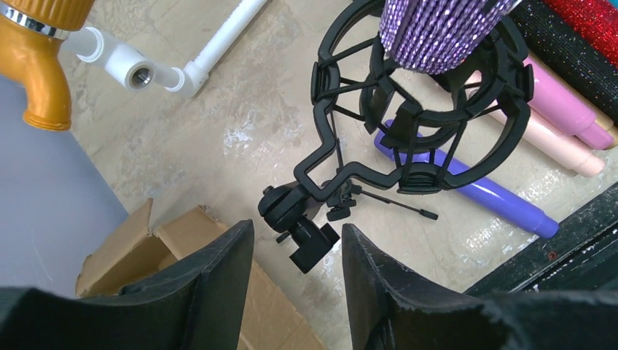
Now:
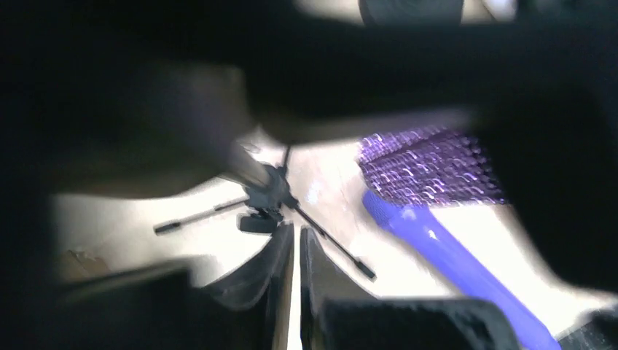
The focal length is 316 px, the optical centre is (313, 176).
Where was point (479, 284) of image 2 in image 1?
[478, 185]
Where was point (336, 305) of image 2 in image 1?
on the gripper
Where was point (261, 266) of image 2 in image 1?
on the gripper
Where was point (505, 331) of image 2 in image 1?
on the gripper
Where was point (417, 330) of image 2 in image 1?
on the gripper
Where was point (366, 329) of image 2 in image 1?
on the gripper
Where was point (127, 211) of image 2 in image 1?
[221, 185]
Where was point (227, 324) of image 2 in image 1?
on the gripper
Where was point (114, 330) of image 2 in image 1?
on the gripper
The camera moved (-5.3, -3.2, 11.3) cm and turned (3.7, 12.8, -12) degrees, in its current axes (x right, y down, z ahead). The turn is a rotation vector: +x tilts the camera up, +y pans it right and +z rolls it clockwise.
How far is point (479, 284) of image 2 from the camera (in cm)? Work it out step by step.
Same point in image 1: (478, 185)
Lens distortion: small
With the camera's turn undone = (478, 185) rotated by (-3.7, -12.8, 12) degrees = (391, 228)
Parallax in x = 391 - 479 = -88 px
Pixels from centre = 391 - 313 = 78 px
Depth = (focal length * move right - pixels from centre * move ahead) / parallax = (316 * (-5.3) - 78 * 11.3) / (-88) = (-1674.8 - 881.4) / (-88) = -2556.2 / (-88) = 29.0 cm
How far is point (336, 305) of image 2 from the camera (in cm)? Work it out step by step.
Same point in image 1: it moves with the camera, so can't triangulate
Depth: about 3.7 cm
